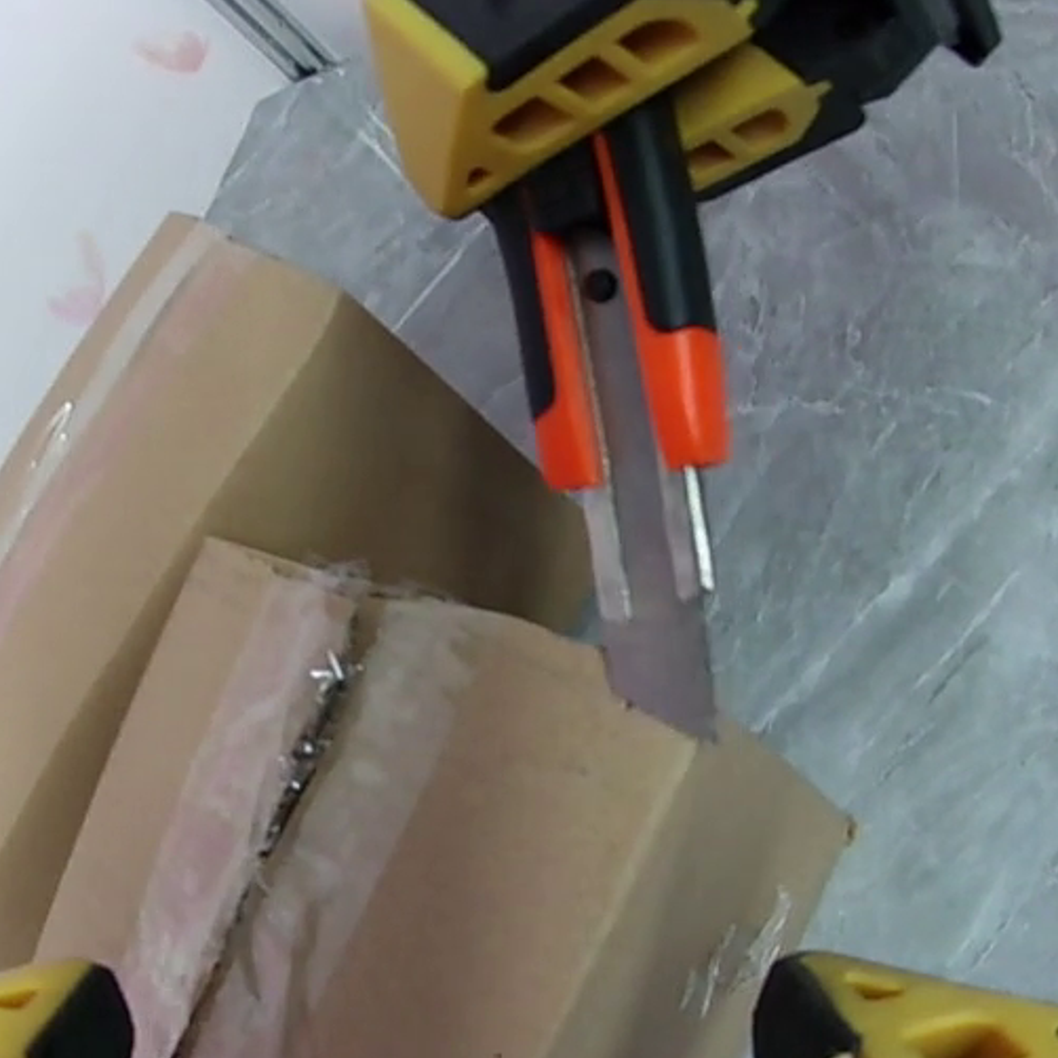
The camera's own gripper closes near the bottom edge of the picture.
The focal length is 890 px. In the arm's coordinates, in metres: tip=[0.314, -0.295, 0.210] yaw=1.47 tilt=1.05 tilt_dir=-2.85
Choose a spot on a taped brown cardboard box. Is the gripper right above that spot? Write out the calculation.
Taped brown cardboard box: at (468, 903)
Going straight down, the gripper lands at: (621, 990)
Error right in the image ≈ -0.024 m
Error up in the image ≈ 0.016 m
Image right, in the arm's axes = (cos(yaw), sin(yaw)) = (cos(1.47), sin(1.47)) = (0.101, 0.995)
Image up, in the arm's axes = (-sin(yaw), cos(yaw)) = (-0.995, 0.101)
Move = error right * image right + error up * image up = -0.024 * (0.101, 0.995) + 0.016 * (-0.995, 0.101) = (-0.018, -0.022) m
Goal = tip + move = (0.314, -0.295) + (-0.018, -0.022) = (0.296, -0.317) m
Distance to move = sqrt((-0.018)^2 + (-0.022)^2) = 0.028 m
Lined up (within 0.02 m)? 0.028 >= 0.02, so no
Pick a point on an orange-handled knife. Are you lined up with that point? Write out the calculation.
Orange-handled knife: at (616, 365)
Going straight down, the gripper lands at: (621, 990)
Error right in the image ≈ 0.018 m
Error up in the image ≈ 0.089 m
Image right, in the arm's axes = (cos(yaw), sin(yaw)) = (cos(1.47), sin(1.47)) = (0.101, 0.995)
Image up, in the arm's axes = (-sin(yaw), cos(yaw)) = (-0.995, 0.101)
Move = error right * image right + error up * image up = 0.018 * (0.101, 0.995) + 0.089 * (-0.995, 0.101) = (-0.087, 0.027) m
Goal = tip + move = (0.314, -0.295) + (-0.087, 0.027) = (0.227, -0.268) m
Distance to move = sqrt((-0.087)^2 + 0.027^2) = 0.091 m
Lined up (within 0.02 m)? 0.091 >= 0.02, so no
